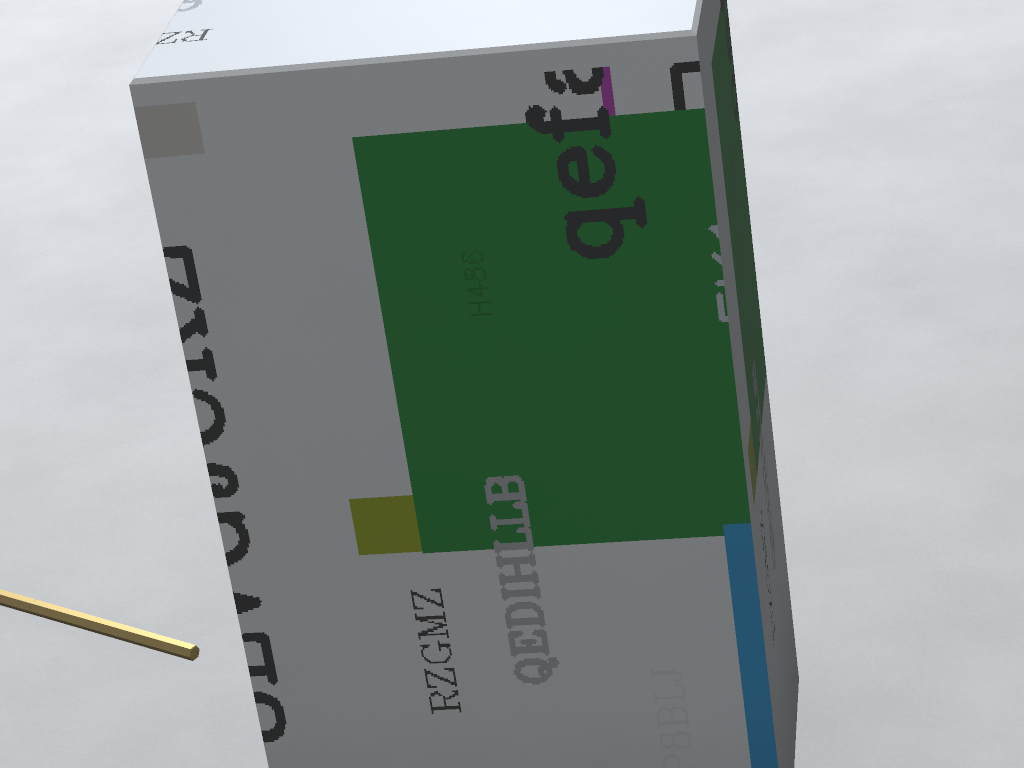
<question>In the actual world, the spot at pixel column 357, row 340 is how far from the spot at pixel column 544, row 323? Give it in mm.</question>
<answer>33 mm</answer>
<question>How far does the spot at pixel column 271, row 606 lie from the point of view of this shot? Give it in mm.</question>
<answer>522 mm</answer>
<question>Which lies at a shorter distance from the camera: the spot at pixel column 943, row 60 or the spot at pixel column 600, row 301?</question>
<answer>The spot at pixel column 600, row 301</answer>
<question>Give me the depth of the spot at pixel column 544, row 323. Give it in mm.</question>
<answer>490 mm</answer>
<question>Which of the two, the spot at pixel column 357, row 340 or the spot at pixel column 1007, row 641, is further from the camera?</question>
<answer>The spot at pixel column 1007, row 641</answer>
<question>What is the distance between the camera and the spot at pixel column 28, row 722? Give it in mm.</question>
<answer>618 mm</answer>
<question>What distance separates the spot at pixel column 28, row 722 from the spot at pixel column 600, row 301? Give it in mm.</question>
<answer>196 mm</answer>
